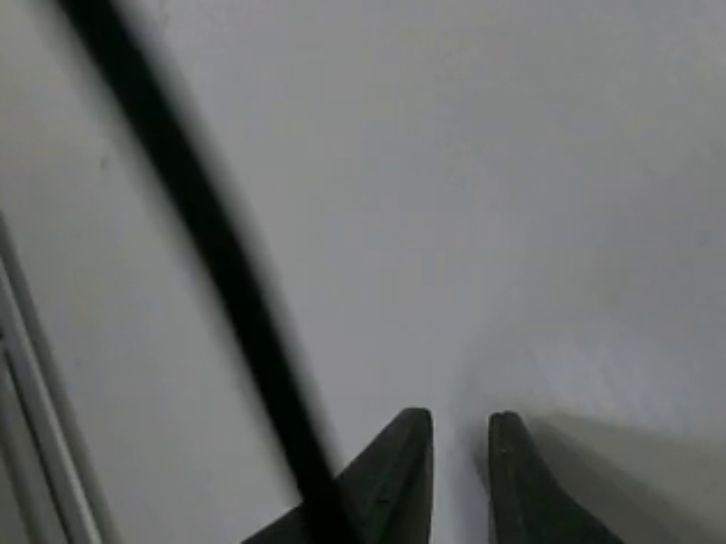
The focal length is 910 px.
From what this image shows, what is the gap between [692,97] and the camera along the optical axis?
0.133 m

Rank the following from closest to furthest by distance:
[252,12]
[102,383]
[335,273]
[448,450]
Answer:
[448,450], [335,273], [252,12], [102,383]

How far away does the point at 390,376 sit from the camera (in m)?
0.168

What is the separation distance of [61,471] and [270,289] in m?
0.089

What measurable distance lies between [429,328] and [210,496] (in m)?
0.069

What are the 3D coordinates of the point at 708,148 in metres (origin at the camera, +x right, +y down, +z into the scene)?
(0.051, -0.019, 0.130)

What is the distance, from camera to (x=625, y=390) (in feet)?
0.442

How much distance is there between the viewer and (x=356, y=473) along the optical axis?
11.3cm

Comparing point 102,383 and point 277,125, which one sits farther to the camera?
point 102,383

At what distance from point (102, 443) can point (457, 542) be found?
11.0 cm

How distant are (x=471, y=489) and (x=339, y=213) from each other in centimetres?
6.1

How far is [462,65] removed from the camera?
165 millimetres

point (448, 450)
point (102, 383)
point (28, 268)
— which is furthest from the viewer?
point (28, 268)

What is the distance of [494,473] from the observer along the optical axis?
0.116m

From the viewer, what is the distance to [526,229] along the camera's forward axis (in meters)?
0.151

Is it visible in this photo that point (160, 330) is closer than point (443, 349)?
No

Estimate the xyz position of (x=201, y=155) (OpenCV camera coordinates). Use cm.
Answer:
(-3.6, -2.6, 21.5)

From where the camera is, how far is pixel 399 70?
0.175 meters

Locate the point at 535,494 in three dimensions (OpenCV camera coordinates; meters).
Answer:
(0.020, 0.026, 0.101)

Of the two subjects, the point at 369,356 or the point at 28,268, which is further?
the point at 28,268

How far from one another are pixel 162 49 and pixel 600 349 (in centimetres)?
14.1

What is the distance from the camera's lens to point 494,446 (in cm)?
12.3

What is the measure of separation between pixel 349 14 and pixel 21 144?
128mm
